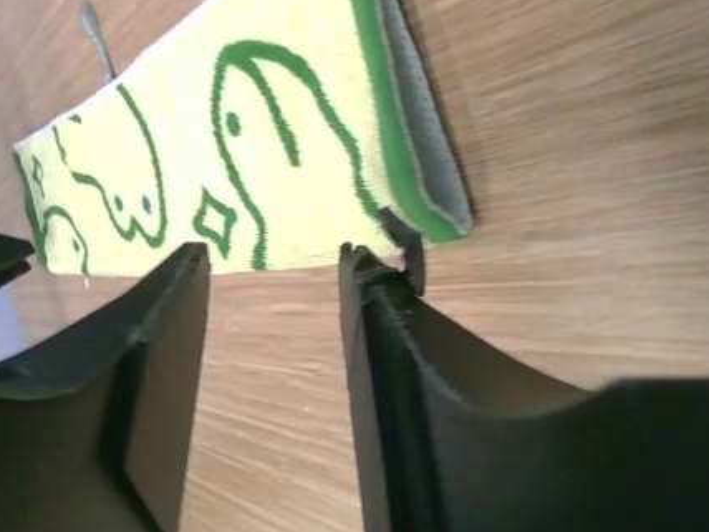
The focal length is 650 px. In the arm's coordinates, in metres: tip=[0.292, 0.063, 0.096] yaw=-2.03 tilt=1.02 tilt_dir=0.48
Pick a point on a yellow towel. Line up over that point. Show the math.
Yellow towel: pixel (260, 135)
Spot straight below the gripper: (493, 180)
Offset right in the picture ≈ -0.114 m
Offset up in the picture ≈ -0.011 m, ignoring height (the point only appears above the landing spot because of the viewpoint)
Picture right, in the arm's axes = (cos(yaw), sin(yaw)) = (cos(-2.03), sin(-2.03)) = (-0.443, -0.896)
Picture up, in the arm's axes = (-sin(yaw), cos(yaw)) = (0.896, -0.443)
Move = offset right × picture right + offset up × picture up = -0.114 × (-0.443, -0.896) + (-0.011) × (0.896, -0.443) = (0.041, 0.107) m
Goal = tip + move = (0.292, 0.063) + (0.041, 0.107) = (0.333, 0.170) m
Distance to move = √(0.041² + 0.107²) = 0.115 m
Lined up already (within 0.02 m)? 0.115 ≥ 0.02, so no
